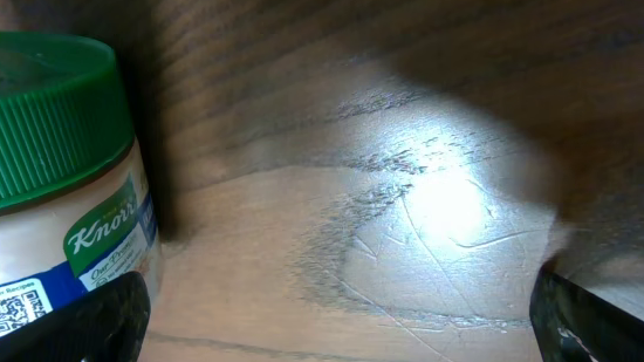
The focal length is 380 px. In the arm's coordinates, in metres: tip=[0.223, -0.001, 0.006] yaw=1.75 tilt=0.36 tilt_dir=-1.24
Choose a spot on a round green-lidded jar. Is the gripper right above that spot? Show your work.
Round green-lidded jar: at (61, 233)
Where the gripper would land: (360, 253)
Error right in the picture ≈ -0.058 m
Error up in the picture ≈ 0.023 m
Picture right, in the arm's axes = (cos(yaw), sin(yaw)) = (cos(1.75), sin(1.75)) = (-0.178, 0.984)
Picture up, in the arm's axes = (-sin(yaw), cos(yaw)) = (-0.984, -0.178)
Move = error right × picture right + error up × picture up = -0.058 × (-0.178, 0.984) + 0.023 × (-0.984, -0.178) = (-0.012, -0.061) m
Goal = tip + move = (0.223, -0.001) + (-0.012, -0.061) = (0.211, -0.062) m
Length of the move = √((-0.012)² + (-0.061)²) = 0.062 m
Lined up (within 0.02 m)? 0.062 ≥ 0.02, so no
